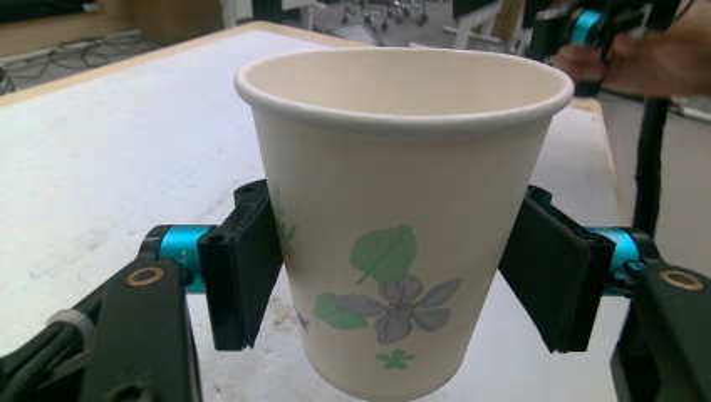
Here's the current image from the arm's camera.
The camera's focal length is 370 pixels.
Point column 81, row 190 further away than point column 483, row 322? True or false? Answer: true
what depth is point column 319, row 225 at
In cm, please. Round it. Leave out the unit. Answer: 7
How far from the camera would you say point column 433, row 250 is, in cm? Round it. Leave out the unit. Answer: 7
I'd like the distance from the camera to point column 129, row 240. In cm, please. Round it. Leave out the unit. Answer: 21
From where this photo was taken, how far away is point column 161, row 42, in cm? Round it. Leave out the unit. Answer: 229
Let me know the depth of point column 126, row 27. In cm, please. Round it. Leave out the unit. Answer: 241
